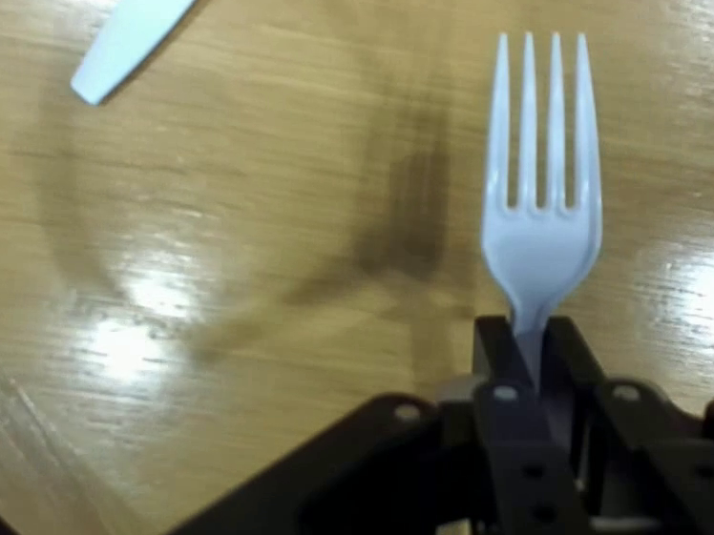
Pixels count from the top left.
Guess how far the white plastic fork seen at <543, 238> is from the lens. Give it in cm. It's 16.0 cm away.
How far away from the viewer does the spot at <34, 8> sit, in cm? 17.2 cm from the camera.
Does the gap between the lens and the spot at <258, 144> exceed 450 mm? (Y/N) N
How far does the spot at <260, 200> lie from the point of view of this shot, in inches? Depth: 7.2 in.
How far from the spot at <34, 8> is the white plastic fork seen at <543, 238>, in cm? Straight line: 13.1 cm.
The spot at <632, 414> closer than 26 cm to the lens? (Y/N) Y
